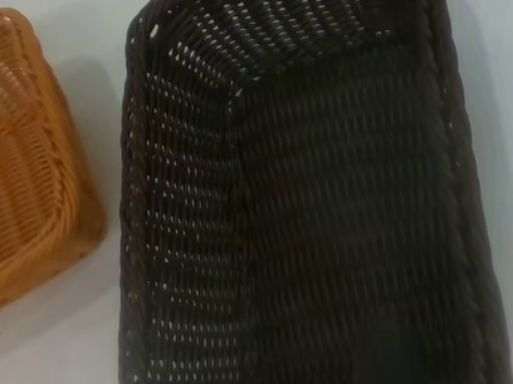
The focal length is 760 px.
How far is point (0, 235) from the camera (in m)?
0.579
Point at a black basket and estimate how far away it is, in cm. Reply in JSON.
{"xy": [299, 208], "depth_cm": 50.0}
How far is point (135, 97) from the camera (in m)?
0.469
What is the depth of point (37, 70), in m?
0.512
